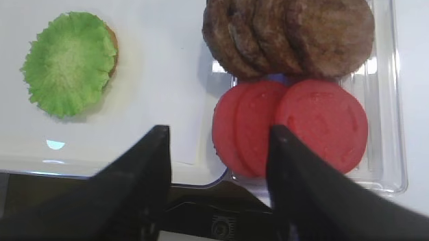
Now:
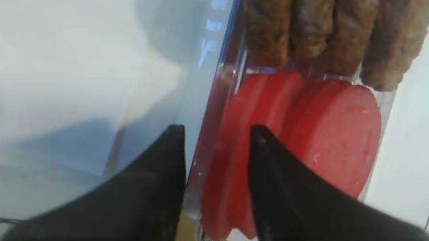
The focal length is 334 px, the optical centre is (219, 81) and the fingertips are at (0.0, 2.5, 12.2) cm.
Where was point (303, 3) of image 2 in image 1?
[236, 42]
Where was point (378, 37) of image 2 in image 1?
[295, 47]
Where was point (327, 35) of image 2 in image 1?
[257, 52]
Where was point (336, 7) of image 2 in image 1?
[257, 40]
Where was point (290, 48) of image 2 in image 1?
[249, 66]
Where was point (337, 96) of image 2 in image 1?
[293, 87]
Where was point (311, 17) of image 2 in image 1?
[242, 47]
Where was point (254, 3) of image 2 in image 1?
[211, 48]
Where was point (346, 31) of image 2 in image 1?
[265, 48]
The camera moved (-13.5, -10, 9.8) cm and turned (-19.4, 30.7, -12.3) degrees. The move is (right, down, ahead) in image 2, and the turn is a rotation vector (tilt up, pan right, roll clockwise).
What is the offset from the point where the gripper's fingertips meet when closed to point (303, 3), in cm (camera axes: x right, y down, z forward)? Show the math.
Same point in image 1: (236, 42)
Lens distortion: small
Corrected for the turn = (236, 42) rotated by (19.4, -30.7, 12.3) degrees = (59, -115)
Disparity in x = 59 − 303 = -244 px
Pixels from centre = 59 − 219 = -160 px
Depth = (focal length × move right − pixels from centre × move ahead) / disparity = (334 × (-13.5) − (-160) × 9.8) / (-244) = (-4509 − (-1568)) / (-244) = -2941 / (-244) = 12.1 cm
Right of the camera = (x − centre x) × depth / focal length = (303 − 219) × 12.1 / 334 = 3.0 cm
Down from the camera = (y − centre y) × depth / focal length = (3 − 81) × 12.1 / 334 = -2.8 cm
Offset = (right, down, depth) − fingertips = (3.0, -2.8, 12.1) − (0.0, 2.5, 12.2) = (3.0, -5.3, -0.1) cm
Is that point where the fingertips would close? no
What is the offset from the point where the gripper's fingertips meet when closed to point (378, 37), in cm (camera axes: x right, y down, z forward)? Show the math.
Same point in image 1: (295, 47)
Lens distortion: small
Corrected for the turn = (295, 47) rotated by (19.4, -30.7, 12.3) degrees = (129, -81)
Disparity in x = 129 − 378 = -249 px
Pixels from centre = 129 − 219 = -90 px
Depth = (focal length × move right − pixels from centre × move ahead) / disparity = (334 × (-13.5) − (-90) × 9.8) / (-249) = (-4509 − (-882)) / (-249) = -3627 / (-249) = 14.6 cm
Right of the camera = (x − centre x) × depth / focal length = (378 − 219) × 14.6 / 334 = 7.0 cm
Down from the camera = (y − centre y) × depth / focal length = (37 − 81) × 14.6 / 334 = -1.9 cm
Offset = (right, down, depth) − fingertips = (7.0, -1.9, 14.6) − (0.0, 2.5, 12.2) = (7.0, -4.4, 2.4) cm
Is that point where the fingertips would close? no
